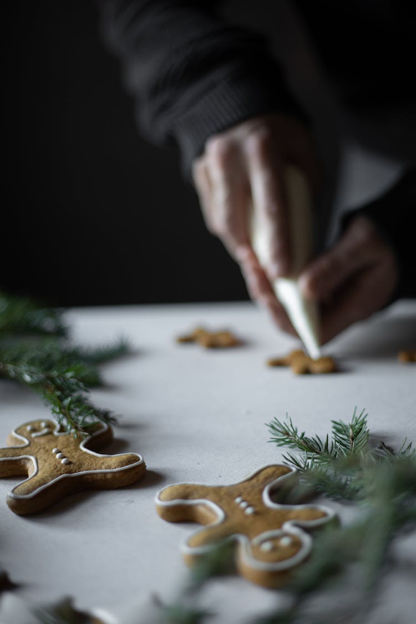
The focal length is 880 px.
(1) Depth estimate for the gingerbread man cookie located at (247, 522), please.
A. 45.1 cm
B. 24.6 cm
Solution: A. 45.1 cm
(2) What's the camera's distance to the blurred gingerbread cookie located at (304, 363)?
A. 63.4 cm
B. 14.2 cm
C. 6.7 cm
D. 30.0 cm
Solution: A. 63.4 cm
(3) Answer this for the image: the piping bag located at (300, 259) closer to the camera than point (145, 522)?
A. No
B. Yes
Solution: A. No
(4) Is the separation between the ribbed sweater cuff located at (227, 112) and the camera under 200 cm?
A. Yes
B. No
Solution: A. Yes
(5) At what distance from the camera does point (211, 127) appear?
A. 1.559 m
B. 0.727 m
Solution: B. 0.727 m
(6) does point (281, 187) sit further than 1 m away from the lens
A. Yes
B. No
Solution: B. No
